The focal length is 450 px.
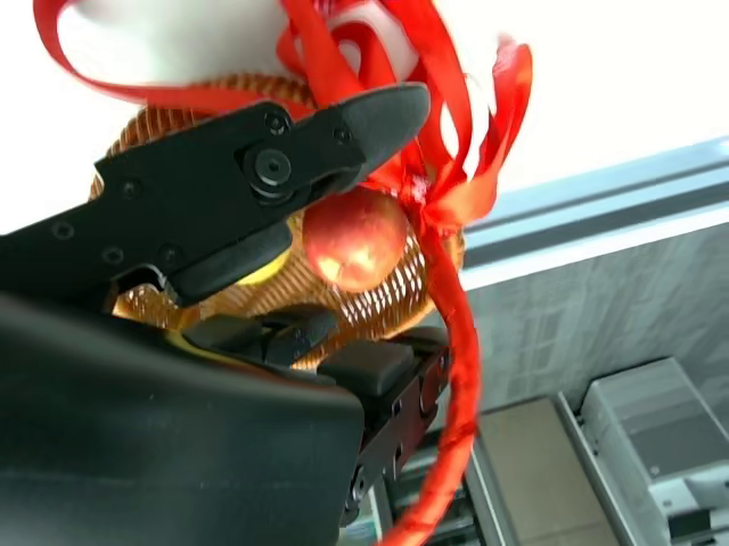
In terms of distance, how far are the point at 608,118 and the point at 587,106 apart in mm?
26

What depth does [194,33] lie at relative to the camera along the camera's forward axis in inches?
8.40

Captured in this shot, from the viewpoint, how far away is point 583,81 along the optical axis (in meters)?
0.287

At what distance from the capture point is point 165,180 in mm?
76

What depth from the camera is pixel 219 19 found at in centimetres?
21.1

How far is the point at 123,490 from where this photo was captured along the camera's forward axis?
5.3cm

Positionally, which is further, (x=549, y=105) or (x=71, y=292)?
(x=549, y=105)

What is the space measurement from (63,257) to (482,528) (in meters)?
3.506

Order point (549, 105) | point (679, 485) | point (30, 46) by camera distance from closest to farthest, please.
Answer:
point (30, 46) < point (549, 105) < point (679, 485)

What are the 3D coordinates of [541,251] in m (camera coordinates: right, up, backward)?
(0.166, 0.023, -0.430)

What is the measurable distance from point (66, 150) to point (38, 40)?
0.196 feet

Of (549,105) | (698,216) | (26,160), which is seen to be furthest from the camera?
(698,216)

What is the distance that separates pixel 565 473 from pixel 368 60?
343.1cm

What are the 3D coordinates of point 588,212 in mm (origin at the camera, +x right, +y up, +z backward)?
(197, 57, -399)

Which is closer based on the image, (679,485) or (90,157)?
(90,157)

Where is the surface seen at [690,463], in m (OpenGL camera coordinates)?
(1.891, -1.100, -2.600)

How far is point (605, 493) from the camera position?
2890 millimetres

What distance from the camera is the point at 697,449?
262.9 cm

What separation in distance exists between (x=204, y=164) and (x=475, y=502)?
3484 mm

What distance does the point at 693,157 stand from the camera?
1.213ft

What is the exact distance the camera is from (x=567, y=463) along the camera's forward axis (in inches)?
120.00

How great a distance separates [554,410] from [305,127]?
3536mm

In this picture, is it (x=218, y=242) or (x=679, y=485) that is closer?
(x=218, y=242)
